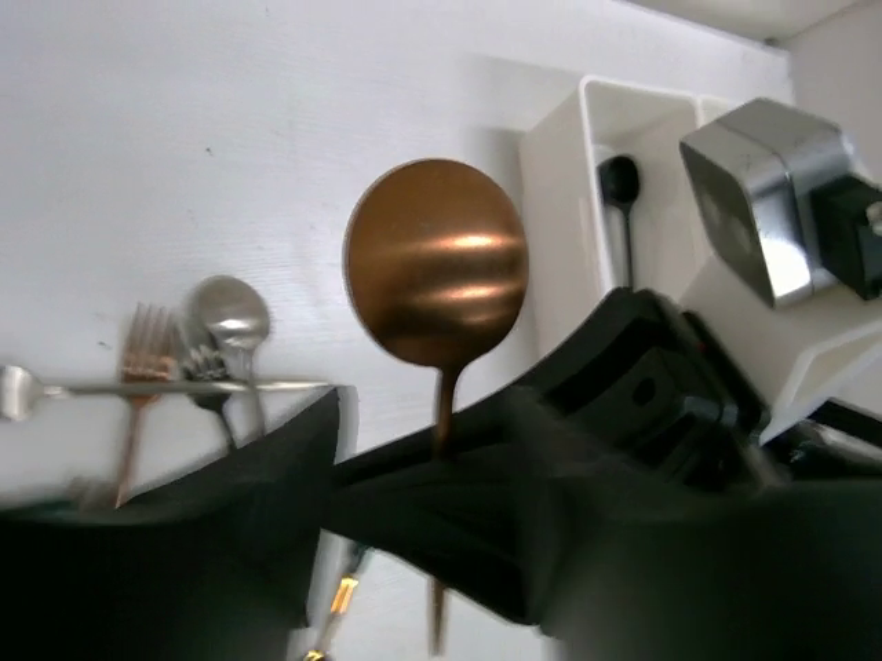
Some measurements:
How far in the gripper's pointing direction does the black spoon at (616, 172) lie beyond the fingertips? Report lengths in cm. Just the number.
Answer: 35.0
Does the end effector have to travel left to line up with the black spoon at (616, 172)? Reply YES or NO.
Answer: NO
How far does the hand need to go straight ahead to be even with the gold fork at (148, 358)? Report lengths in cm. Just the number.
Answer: 11.2
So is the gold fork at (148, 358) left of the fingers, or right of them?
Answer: left
